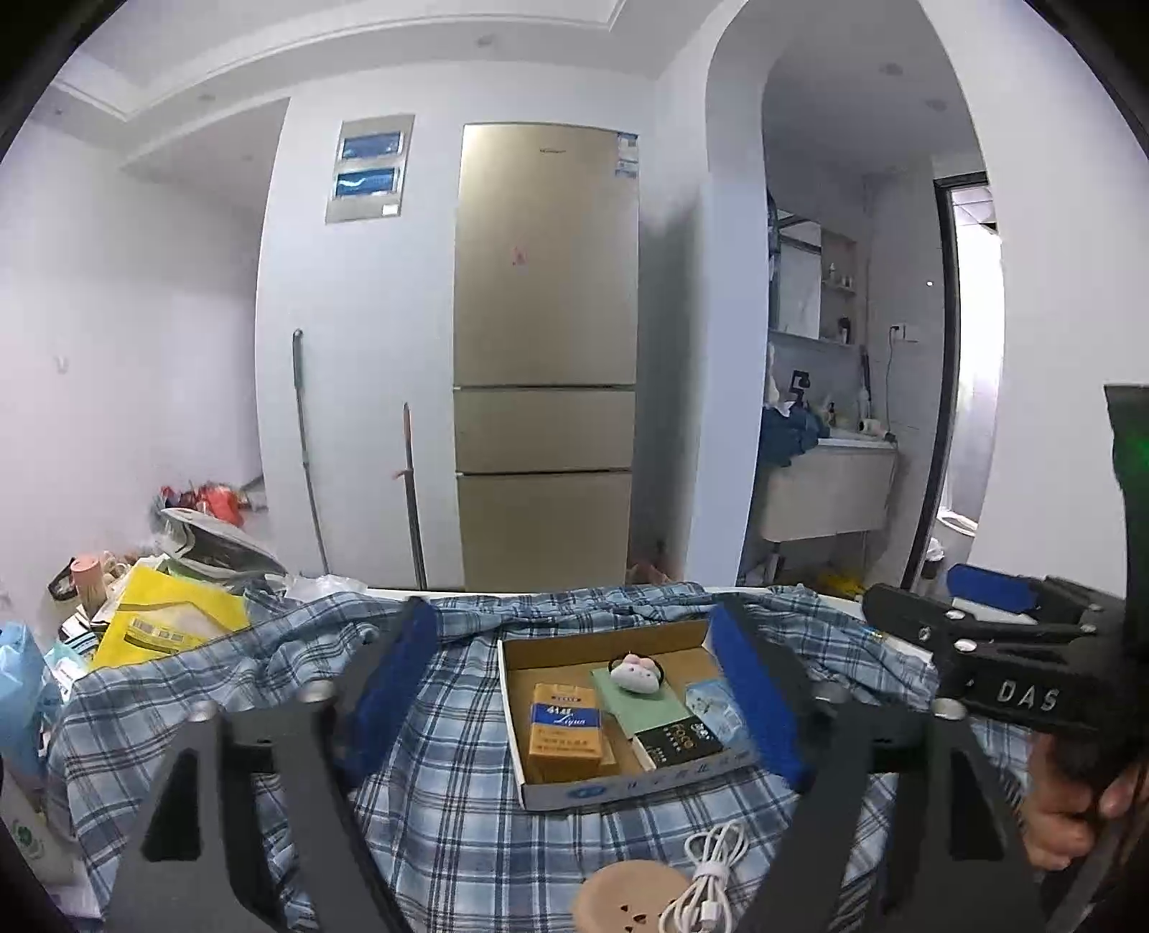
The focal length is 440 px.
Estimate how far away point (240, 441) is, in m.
2.669
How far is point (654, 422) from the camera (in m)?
1.795
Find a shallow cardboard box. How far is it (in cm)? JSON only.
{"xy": [564, 659], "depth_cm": 43.7}
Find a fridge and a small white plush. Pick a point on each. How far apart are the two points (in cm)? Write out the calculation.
Fridge: at (548, 199), depth ≈ 106.3 cm
Small white plush: at (636, 675), depth ≈ 38.5 cm
Gap across the image ≈ 99.7 cm
Depth gap = 106.3 - 38.5 = 67.8 cm
Straight-line distance = √(gap across the image² + depth gap²) = √(99.7² + 67.8²) = 120.6 cm
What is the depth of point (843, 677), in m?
0.383
